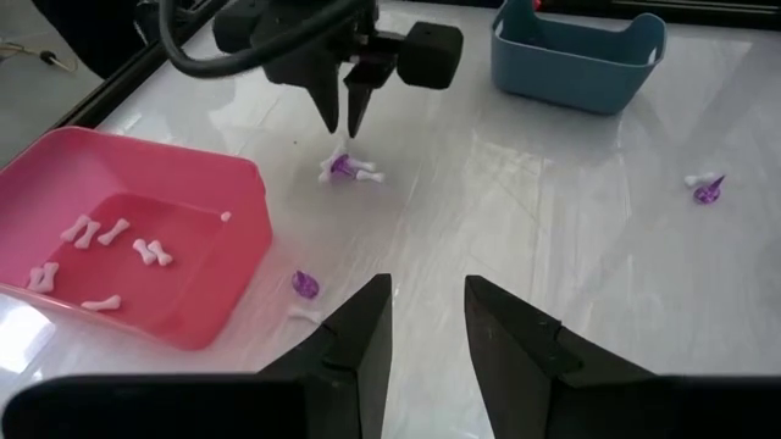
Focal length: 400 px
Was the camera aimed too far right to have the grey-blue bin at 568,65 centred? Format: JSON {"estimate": "no"}
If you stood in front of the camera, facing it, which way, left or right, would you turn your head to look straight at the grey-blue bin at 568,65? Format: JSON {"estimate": "left"}
